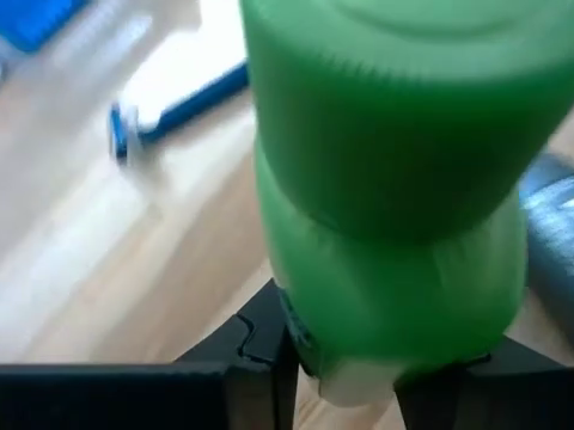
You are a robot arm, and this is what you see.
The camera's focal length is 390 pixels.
Okay, the small green bottle @ [419, 179] versus the surface at [26, 18]: which one's closer to the camera?
The small green bottle @ [419, 179]
What distance is the surface at [115, 17] from the camera at?
About 10.1 inches
Straight-line distance, the surface at [115, 17] to the small green bottle @ [419, 179]?
About 11.0 inches
In terms of distance from the camera, by what margin does the surface at [229, 131] exceed the surface at [328, 363]?
About 5.3 inches
camera to the surface at [236, 80] distance pls
About 8.2 inches
How far is it from the surface at [229, 131] over to the surface at [30, 345]?
About 5.6 inches
How far off is the surface at [328, 363] from the surface at [103, 210]?
About 6.9 inches
